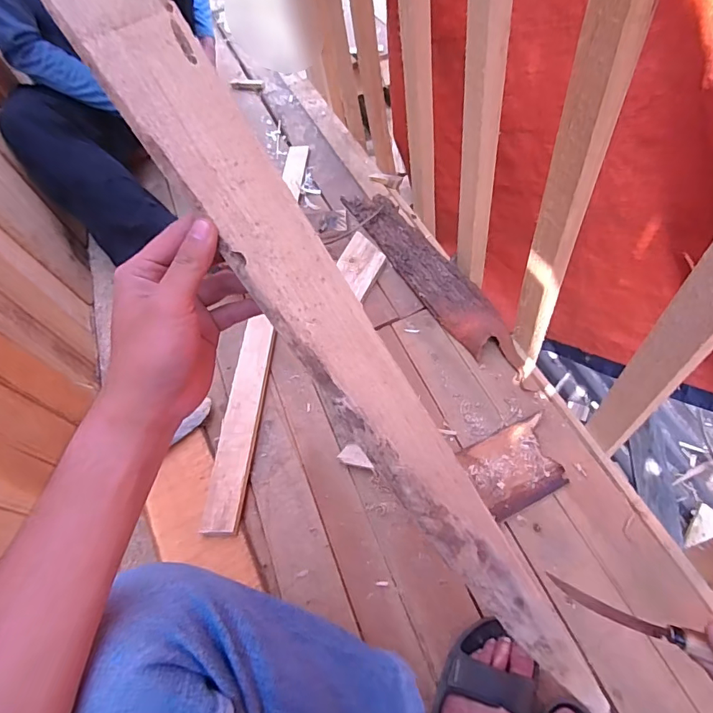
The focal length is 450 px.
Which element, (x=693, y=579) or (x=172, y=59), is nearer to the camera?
(x=172, y=59)

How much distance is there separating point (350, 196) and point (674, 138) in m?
0.686

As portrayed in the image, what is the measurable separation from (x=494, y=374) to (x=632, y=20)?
1.766 feet

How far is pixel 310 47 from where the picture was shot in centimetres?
121.8

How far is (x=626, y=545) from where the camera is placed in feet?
2.015

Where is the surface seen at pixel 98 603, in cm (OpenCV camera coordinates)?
(-14.3, 13.7, 28.0)

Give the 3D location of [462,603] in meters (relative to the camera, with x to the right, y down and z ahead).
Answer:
(0.146, 0.325, 0.618)

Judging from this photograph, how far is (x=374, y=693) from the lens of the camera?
0.447m

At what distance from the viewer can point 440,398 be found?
0.771 metres

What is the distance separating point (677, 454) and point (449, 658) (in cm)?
95.7

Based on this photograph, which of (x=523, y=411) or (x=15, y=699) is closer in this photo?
(x=15, y=699)

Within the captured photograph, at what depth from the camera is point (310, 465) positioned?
754mm

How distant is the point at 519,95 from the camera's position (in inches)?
34.61

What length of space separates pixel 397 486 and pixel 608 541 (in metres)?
0.423

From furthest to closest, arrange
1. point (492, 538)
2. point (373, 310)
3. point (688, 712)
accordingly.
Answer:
point (373, 310), point (688, 712), point (492, 538)

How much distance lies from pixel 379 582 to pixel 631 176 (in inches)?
36.65

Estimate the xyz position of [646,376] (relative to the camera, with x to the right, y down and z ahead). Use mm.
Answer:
(345, 21, 506)

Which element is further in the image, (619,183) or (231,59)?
(231,59)

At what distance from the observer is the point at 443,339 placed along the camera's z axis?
82.4 cm

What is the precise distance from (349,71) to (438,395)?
2.735 feet

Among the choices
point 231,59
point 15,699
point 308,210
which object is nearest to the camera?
point 15,699

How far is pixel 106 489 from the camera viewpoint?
274mm

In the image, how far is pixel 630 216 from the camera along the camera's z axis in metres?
0.939
